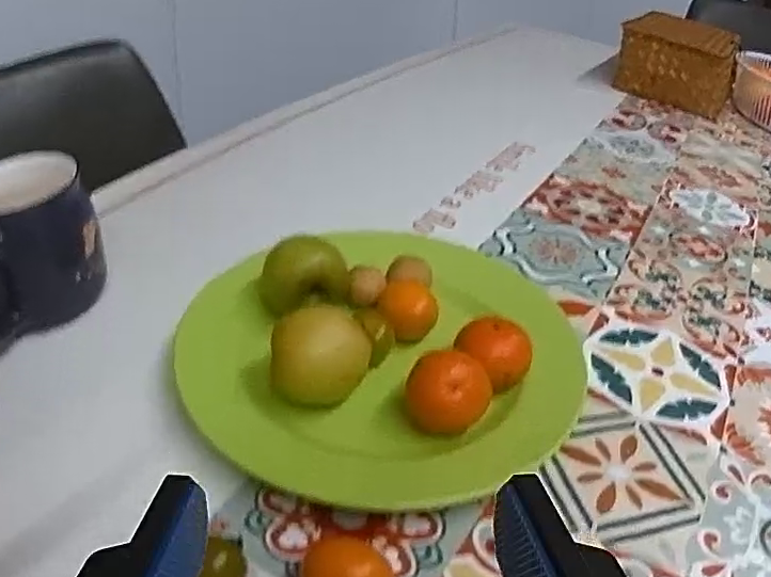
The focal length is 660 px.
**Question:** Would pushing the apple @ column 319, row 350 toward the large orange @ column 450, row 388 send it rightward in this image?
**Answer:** Yes.

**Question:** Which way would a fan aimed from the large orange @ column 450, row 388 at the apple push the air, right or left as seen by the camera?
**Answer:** Left.

